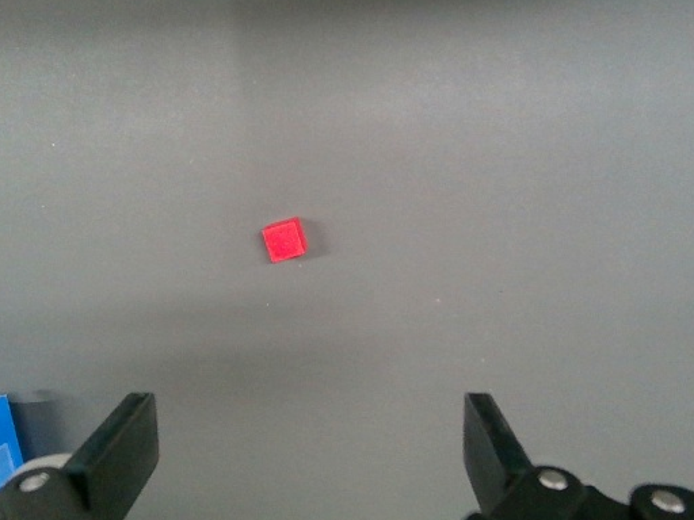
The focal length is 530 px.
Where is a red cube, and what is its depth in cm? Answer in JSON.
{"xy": [283, 236], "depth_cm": 56.4}
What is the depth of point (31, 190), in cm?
58.4
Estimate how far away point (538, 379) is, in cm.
59.5
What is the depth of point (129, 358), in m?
0.605
